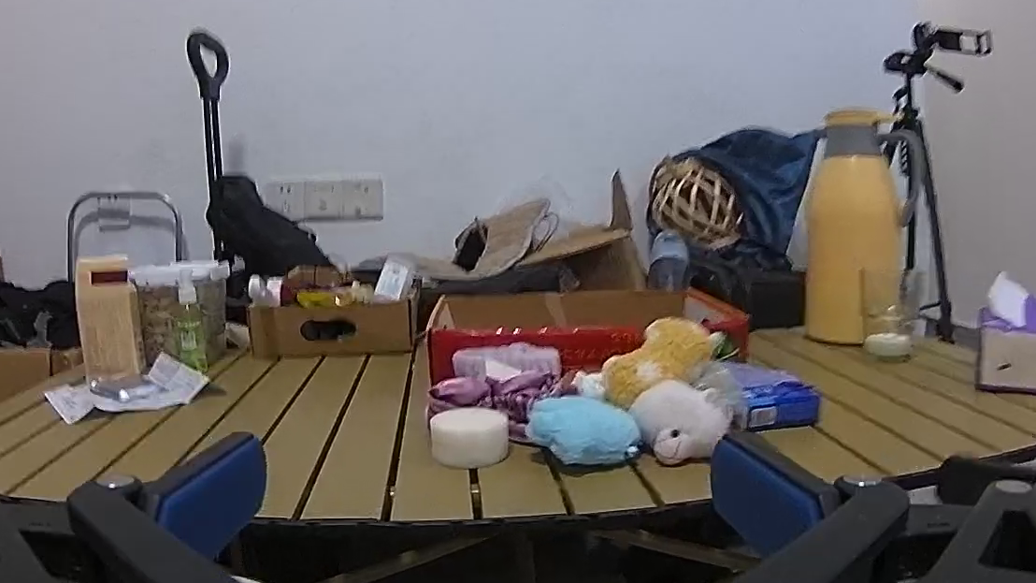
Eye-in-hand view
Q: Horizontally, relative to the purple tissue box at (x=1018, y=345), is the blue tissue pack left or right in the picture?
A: left
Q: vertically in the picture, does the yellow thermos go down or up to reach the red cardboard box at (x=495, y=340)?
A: down
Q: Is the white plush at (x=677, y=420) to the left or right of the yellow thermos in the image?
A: left
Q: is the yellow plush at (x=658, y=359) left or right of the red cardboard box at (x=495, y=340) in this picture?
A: right
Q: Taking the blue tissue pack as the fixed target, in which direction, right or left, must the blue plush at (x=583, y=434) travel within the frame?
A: right
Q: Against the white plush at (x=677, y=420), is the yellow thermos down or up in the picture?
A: up
